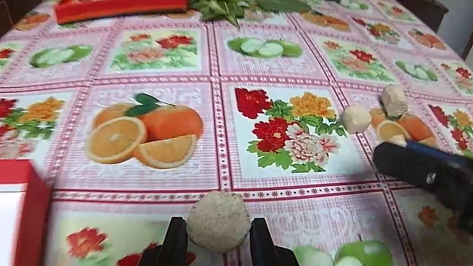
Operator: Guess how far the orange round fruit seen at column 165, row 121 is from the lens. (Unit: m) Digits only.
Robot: 0.21
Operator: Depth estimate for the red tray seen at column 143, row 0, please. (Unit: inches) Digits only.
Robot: 12
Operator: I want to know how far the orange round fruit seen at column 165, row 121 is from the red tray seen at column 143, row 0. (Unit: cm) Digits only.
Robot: 22
